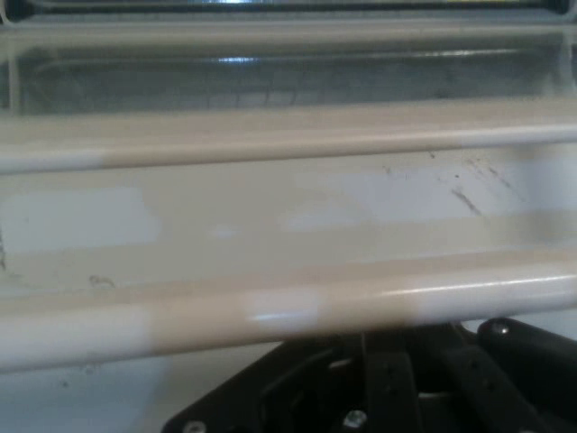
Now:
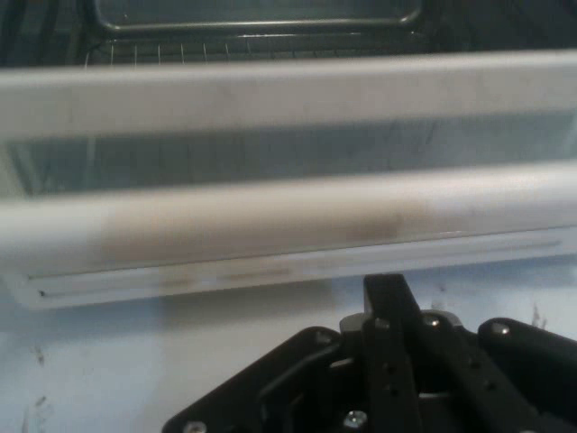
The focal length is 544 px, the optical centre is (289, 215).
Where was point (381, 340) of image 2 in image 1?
on the gripper
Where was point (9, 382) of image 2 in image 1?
out of view
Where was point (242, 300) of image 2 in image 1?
[221, 81]
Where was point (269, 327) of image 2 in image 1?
[250, 106]
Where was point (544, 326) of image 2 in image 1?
[558, 118]
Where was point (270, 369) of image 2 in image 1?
on the gripper
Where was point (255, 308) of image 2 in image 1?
[235, 89]
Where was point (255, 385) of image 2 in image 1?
on the gripper
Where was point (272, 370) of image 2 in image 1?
on the gripper
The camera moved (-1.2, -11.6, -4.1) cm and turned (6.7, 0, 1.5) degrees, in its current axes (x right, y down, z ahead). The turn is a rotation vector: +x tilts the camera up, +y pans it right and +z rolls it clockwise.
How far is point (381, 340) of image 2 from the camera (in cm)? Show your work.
Match in image 1: it moves with the camera, so can't triangulate
Estimated depth ~ 12.5 cm
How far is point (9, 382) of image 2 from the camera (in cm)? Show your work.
Match in image 1: out of view, so can't triangulate
Estimated depth ~ 37.8 cm
